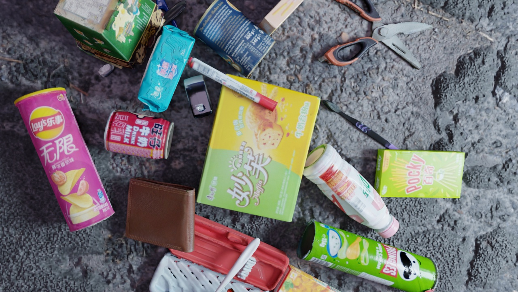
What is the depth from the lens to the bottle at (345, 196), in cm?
63.8
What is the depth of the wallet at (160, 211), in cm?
58.9
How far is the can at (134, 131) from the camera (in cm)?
58.4
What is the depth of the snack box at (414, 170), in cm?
66.8
